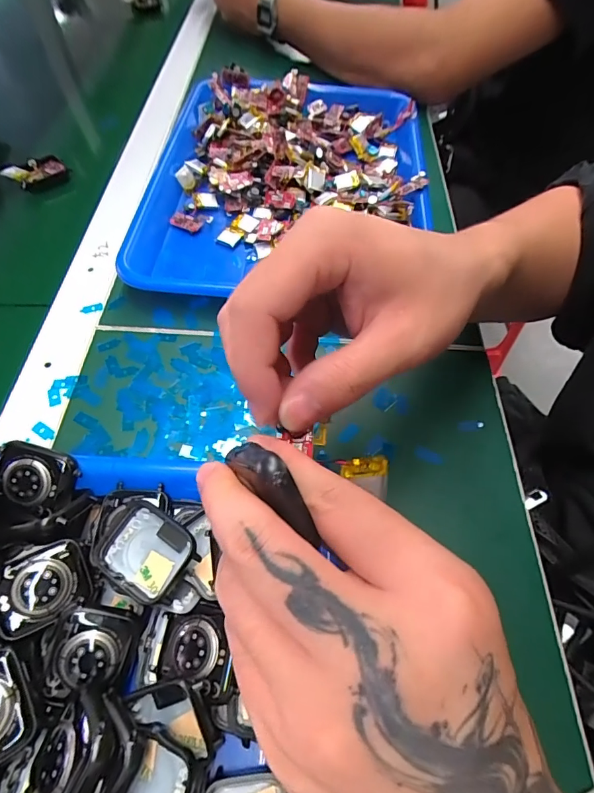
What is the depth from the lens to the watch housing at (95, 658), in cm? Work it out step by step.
Opposite edges: (42, 645), (133, 645)
True span across the view ≈ 4.2 cm
Span in the image = 133 − 42 = 91 px
Focal length ≈ 420 px
Distance from the camera = focal length × true span ÷ span in the image = 420 × 4.2 ÷ 91 = 19.4 cm
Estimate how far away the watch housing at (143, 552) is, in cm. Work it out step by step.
Opposite edges: (171, 517), (116, 590)
True span across the view ≈ 4.5 cm
Span in the image = √((171 − 116)² + (590 − 517)²) = 91 px
Distance from the camera = focal length × true span ÷ span in the image = 420 × 4.5 ÷ 91 = 20.8 cm
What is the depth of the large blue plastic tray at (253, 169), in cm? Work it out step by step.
Opposite edges: (130, 224), (427, 222)
True span across the view ≈ 29.3 cm
Span in the image = √((427 − 130)² + (224 − 222)²) = 297 px
Distance from the camera = focal length × true span ÷ span in the image = 420 × 29.3 ÷ 297 = 41.4 cm
